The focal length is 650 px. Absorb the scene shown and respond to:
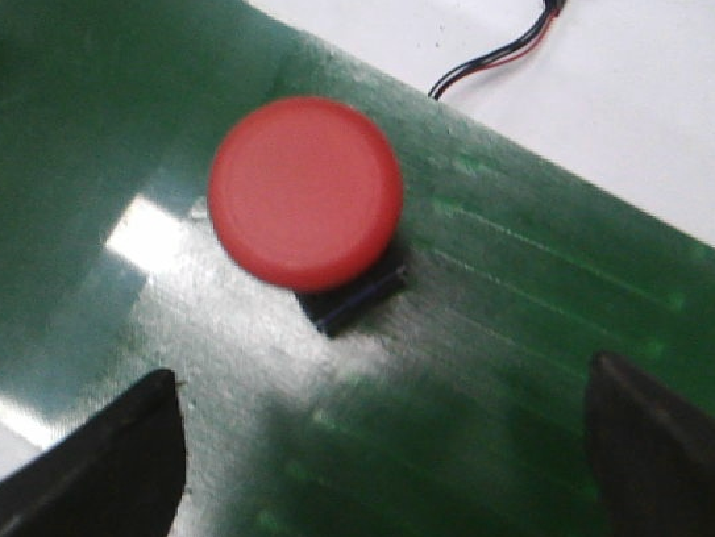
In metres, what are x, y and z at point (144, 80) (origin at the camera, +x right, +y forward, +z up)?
(-0.068, 0.208, 0.060)

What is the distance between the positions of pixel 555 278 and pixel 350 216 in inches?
3.82

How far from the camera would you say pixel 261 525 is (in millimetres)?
185

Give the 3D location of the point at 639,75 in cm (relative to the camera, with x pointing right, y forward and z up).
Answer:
(12.5, 28.2, 8.5)

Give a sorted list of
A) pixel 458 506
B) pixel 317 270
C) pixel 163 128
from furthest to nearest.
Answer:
pixel 163 128 > pixel 458 506 > pixel 317 270

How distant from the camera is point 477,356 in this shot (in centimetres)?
19.1

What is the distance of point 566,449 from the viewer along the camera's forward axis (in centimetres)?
18.5

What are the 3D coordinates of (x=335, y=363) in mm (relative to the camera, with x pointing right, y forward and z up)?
(-6, 191, -28)

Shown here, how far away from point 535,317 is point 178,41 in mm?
143

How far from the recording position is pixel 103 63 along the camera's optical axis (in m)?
0.210

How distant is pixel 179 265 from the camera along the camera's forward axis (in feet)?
0.644

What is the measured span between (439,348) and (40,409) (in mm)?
114

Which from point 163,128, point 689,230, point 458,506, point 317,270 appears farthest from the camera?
point 689,230

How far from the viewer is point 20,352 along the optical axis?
19.3cm

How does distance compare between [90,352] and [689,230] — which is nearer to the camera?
[90,352]

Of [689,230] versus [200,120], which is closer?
[200,120]

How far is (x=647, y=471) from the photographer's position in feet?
0.304

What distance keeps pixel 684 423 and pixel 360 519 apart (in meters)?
0.116

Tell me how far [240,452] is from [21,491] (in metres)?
0.112

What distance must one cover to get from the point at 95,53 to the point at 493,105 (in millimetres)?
160

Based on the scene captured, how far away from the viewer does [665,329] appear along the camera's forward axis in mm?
190

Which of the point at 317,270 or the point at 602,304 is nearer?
the point at 317,270

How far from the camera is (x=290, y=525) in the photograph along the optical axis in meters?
0.184
